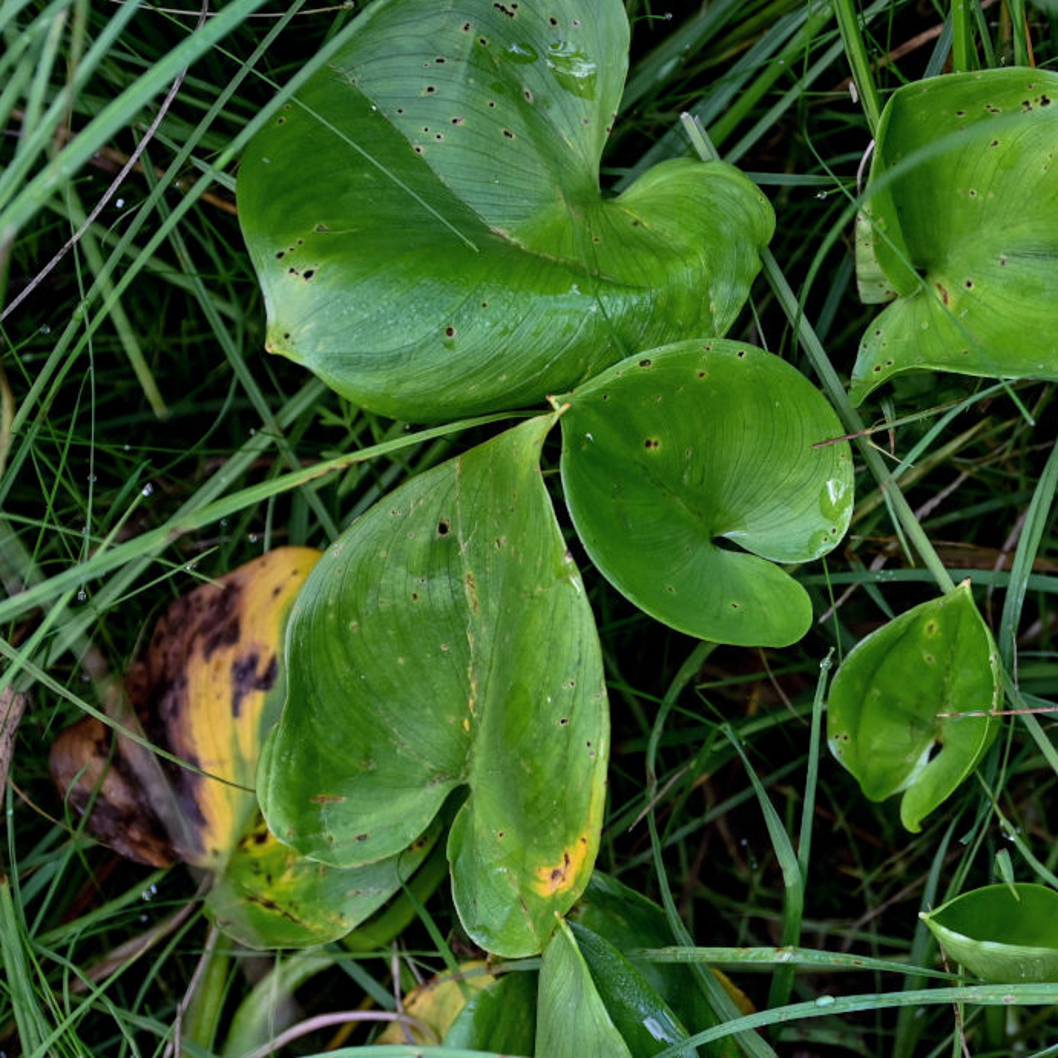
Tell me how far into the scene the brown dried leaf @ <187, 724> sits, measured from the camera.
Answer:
33.1 cm
